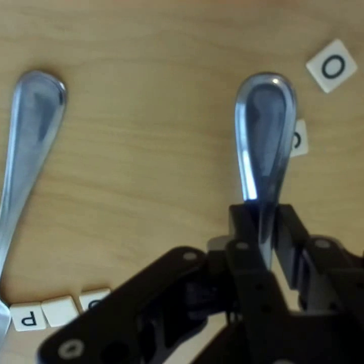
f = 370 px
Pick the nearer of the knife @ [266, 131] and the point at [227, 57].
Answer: The knife @ [266, 131].
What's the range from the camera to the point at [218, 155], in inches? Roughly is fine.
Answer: 8 inches.
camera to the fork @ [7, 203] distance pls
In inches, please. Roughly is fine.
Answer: 8 inches.
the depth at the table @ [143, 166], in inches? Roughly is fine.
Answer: 8 inches.
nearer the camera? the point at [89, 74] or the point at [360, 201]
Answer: The point at [89, 74].
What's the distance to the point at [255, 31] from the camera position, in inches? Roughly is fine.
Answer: 7 inches.
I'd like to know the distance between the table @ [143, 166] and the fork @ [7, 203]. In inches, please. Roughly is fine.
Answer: 3 inches.
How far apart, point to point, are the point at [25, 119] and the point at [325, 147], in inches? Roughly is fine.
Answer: 6 inches.
